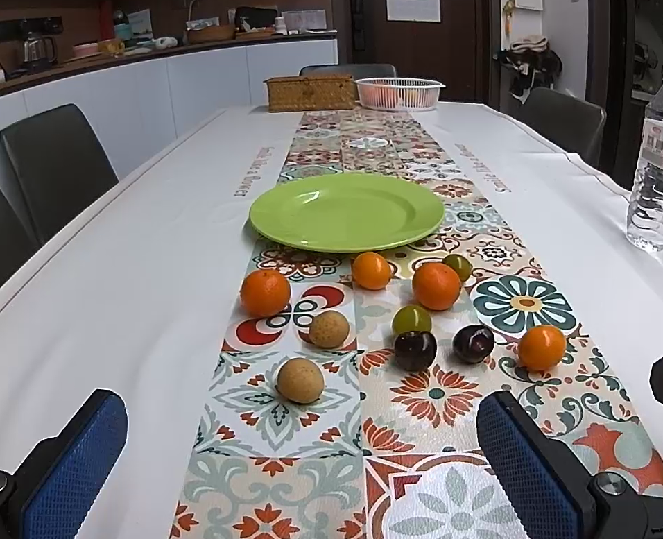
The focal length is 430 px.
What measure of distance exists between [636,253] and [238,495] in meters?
0.478

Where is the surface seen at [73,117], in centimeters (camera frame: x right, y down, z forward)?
(-76.9, -46.4, 105.8)

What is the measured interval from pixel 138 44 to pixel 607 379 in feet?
8.211

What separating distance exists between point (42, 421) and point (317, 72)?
1.419 meters

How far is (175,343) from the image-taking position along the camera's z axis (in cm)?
30.6

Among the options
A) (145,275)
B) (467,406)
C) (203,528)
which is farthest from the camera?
(145,275)

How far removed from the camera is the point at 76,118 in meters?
1.065

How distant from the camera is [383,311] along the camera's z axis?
1.098 feet

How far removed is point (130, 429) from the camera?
0.760ft

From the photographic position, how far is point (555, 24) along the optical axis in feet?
6.008

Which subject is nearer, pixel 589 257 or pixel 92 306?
pixel 92 306

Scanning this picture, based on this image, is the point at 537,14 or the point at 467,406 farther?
the point at 537,14

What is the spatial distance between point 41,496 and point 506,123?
45.56 inches

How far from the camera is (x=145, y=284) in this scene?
38.2 cm

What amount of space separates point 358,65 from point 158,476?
1484 millimetres

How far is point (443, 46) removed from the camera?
7.437 feet

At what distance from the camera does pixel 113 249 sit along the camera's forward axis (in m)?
0.449

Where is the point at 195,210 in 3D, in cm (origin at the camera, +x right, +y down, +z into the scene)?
(-17.7, -7.8, 53.7)

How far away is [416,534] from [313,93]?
115.0 centimetres

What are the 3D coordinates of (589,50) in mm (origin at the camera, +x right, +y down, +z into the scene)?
(1256, -1042, 1576)

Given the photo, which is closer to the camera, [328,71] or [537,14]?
[328,71]

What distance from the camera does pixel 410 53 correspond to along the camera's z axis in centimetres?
229.9

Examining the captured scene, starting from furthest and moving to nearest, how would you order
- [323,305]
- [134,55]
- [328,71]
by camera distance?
[134,55] > [328,71] > [323,305]
